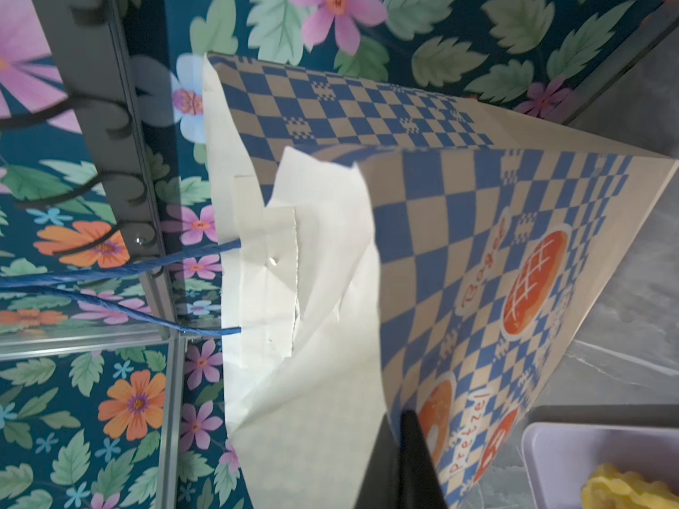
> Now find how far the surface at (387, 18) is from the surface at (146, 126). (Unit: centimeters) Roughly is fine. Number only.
23
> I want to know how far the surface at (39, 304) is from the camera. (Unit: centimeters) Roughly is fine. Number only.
62
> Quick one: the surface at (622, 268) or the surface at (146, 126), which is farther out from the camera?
surface at (146, 126)
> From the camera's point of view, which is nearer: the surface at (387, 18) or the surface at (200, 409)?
surface at (387, 18)
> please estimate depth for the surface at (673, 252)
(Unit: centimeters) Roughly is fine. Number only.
20
